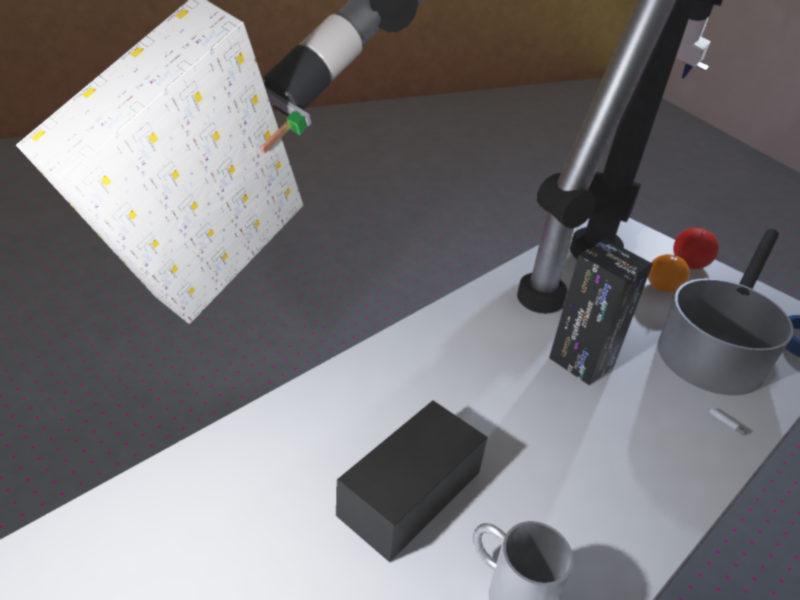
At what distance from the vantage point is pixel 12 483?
5.617 feet

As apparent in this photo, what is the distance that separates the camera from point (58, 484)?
1.720 meters

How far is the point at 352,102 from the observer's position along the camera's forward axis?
383.6 cm

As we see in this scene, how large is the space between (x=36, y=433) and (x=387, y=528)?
1.500 m

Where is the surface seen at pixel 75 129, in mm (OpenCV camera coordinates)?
(-268, -141, 552)

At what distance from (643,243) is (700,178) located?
2.377m

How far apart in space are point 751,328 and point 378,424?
25.01 inches

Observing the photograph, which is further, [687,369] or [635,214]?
[635,214]

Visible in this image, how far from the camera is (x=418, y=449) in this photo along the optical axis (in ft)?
2.592

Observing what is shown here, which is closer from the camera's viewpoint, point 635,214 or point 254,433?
point 254,433

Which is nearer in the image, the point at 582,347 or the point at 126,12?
the point at 582,347

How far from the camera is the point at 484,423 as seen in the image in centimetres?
92.5

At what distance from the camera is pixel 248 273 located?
248.8cm

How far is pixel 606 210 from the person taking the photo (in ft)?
3.906

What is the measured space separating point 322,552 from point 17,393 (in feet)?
5.165

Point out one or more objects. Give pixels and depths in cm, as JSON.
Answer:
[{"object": "box", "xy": [409, 479], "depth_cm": 75.5}]

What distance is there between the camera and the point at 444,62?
154.86 inches

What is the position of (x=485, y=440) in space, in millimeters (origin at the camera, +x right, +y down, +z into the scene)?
(104, 171, 813)
